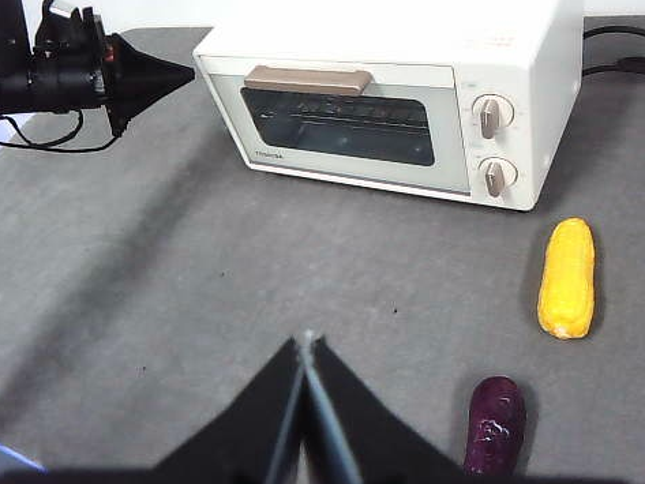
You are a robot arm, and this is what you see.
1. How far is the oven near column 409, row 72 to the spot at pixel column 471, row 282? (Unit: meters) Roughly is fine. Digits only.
0.22
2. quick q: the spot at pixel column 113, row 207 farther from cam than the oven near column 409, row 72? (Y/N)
Y
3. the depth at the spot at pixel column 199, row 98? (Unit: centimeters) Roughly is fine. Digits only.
98
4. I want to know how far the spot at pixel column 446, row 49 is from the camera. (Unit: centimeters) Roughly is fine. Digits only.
54
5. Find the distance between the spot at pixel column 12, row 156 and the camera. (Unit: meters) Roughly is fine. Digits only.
1.01
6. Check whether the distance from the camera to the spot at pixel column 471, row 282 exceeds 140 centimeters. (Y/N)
N
